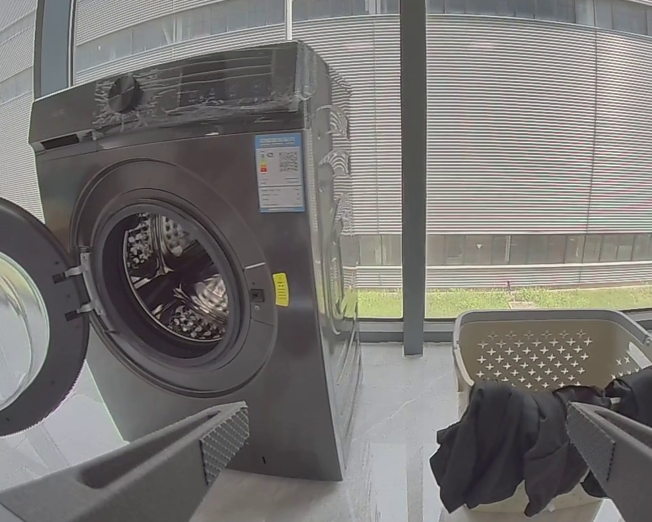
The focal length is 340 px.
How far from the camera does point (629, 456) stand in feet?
0.188

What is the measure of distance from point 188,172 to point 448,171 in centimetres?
82.5

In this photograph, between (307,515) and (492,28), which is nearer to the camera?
(307,515)

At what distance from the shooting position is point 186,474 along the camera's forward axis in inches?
3.04

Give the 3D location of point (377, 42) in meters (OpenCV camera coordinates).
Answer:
(0.135, -0.669, 0.920)

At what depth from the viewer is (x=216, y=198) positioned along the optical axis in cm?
51.7

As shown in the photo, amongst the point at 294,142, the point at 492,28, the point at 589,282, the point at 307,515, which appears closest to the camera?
the point at 294,142

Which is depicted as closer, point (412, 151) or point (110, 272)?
point (110, 272)

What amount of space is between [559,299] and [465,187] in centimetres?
58.7

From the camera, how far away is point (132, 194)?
559 mm

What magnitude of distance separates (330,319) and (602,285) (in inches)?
44.38

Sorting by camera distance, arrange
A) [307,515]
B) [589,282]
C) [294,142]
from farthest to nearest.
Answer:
[589,282] > [307,515] > [294,142]

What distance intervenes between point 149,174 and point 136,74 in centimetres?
16.2

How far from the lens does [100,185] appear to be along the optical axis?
22.24 inches

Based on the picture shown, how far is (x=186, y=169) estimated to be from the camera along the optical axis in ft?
1.667

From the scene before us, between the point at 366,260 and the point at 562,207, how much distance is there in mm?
719

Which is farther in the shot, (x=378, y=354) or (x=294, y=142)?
(x=378, y=354)

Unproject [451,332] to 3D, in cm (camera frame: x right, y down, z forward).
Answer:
(44.3, 26.4, 116.5)

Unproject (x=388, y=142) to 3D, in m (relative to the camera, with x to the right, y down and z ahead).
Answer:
(0.189, -0.371, 1.012)

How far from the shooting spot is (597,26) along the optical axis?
739mm

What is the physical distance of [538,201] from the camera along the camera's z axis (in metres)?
1.000

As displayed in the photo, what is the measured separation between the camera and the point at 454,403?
35.13 inches

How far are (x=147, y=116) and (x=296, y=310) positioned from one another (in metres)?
0.380
